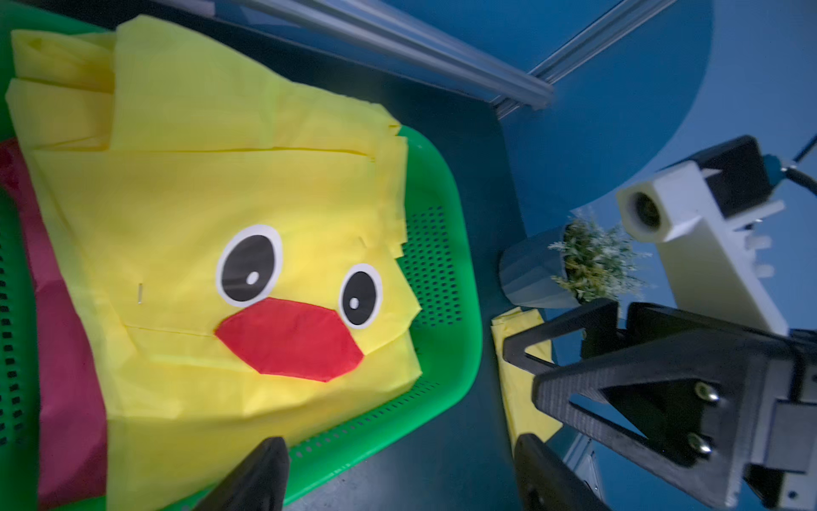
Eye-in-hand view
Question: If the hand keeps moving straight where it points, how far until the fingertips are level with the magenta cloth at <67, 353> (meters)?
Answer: Approx. 0.067 m.

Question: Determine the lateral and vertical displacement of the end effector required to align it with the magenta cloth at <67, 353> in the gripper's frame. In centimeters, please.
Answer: Left by 20.1 cm, down by 3.2 cm.

